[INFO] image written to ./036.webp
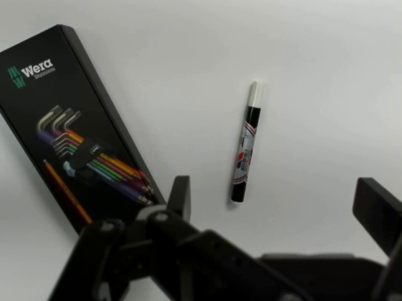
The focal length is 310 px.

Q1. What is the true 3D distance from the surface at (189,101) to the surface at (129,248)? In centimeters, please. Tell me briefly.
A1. About 25.7 centimetres.

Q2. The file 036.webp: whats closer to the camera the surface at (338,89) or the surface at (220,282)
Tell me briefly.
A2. The closer one is the surface at (220,282).

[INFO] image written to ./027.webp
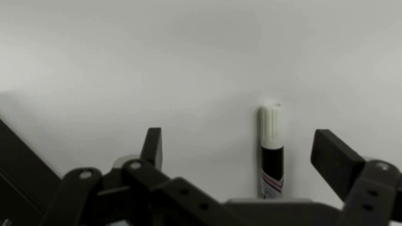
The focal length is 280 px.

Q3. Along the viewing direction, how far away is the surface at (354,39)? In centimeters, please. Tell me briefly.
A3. Looks like 18.1 centimetres.

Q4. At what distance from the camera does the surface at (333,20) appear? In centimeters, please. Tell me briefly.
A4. Roughly 17.7 centimetres from the viewpoint.

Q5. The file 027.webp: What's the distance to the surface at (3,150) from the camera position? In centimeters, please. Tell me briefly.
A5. 18.5 centimetres.

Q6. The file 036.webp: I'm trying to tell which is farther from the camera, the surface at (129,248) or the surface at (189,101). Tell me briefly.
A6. That's the surface at (189,101).

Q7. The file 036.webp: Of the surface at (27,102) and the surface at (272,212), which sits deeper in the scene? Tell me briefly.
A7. The surface at (272,212).

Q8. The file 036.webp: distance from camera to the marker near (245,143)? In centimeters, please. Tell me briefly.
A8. The depth is 35.6 centimetres.

